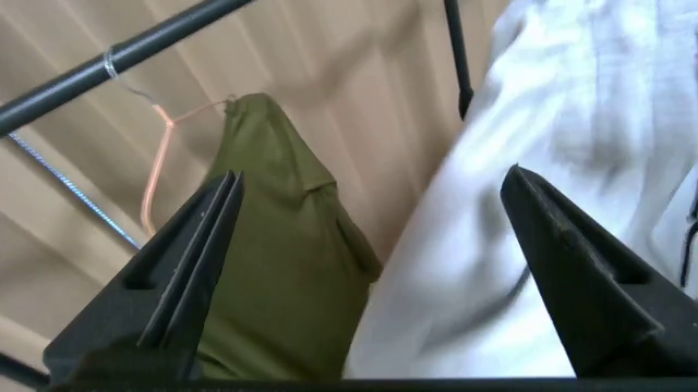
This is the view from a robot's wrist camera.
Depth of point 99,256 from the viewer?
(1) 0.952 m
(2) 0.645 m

(2) 0.645 m

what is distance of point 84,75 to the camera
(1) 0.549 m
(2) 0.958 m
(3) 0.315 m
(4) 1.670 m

(3) 0.315 m

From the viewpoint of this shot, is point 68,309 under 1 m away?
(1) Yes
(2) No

(1) Yes

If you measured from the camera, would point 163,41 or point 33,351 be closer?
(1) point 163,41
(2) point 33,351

(1) point 163,41

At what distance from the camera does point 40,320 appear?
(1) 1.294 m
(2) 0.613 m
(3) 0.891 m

(2) 0.613 m

